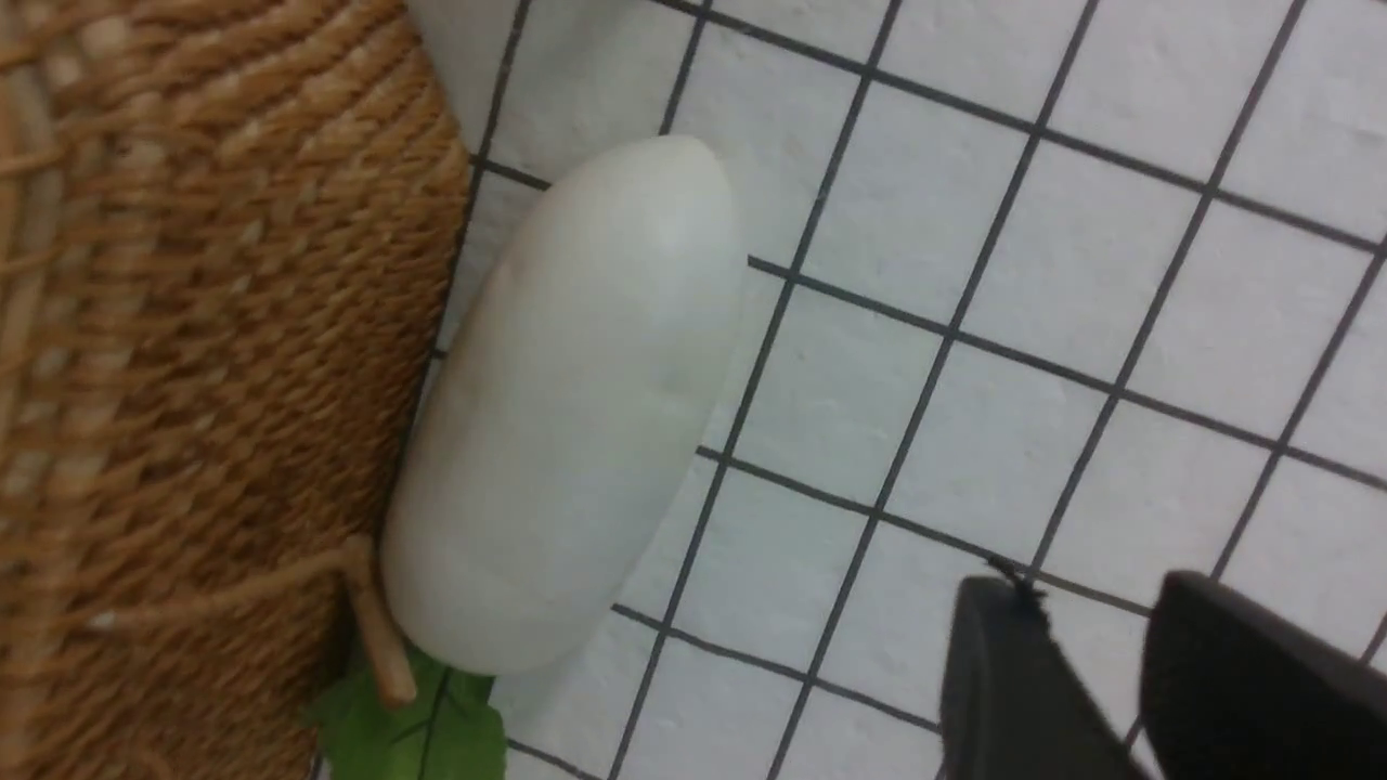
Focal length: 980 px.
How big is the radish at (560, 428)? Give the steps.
Physical size ≈ 12.7 cm
Opposite edges: (451, 665), (695, 139)
Apparent size = sqrt((695 - 451)^2 + (665 - 139)^2) = 580 px
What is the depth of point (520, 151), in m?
0.22
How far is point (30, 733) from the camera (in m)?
0.14
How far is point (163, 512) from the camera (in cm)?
15.7
